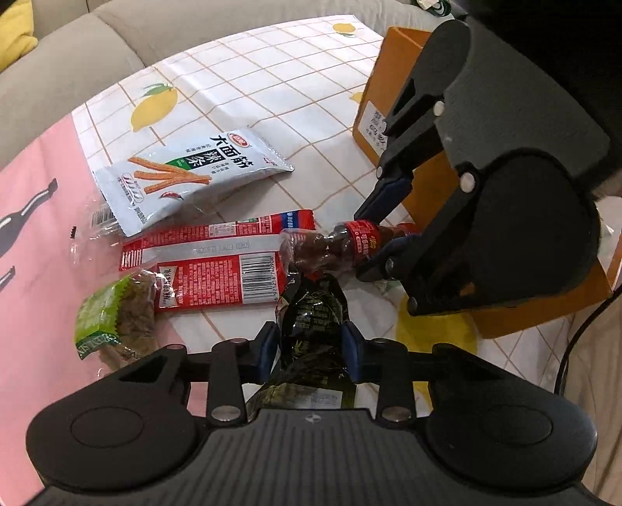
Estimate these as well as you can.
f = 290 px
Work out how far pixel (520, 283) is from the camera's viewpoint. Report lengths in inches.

2.8 in

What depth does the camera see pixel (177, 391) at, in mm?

73 mm

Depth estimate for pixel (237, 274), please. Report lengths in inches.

6.7 in

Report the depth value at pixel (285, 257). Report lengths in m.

0.168 m

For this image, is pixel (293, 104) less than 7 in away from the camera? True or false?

false

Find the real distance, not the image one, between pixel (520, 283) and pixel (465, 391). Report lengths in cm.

3.6 cm

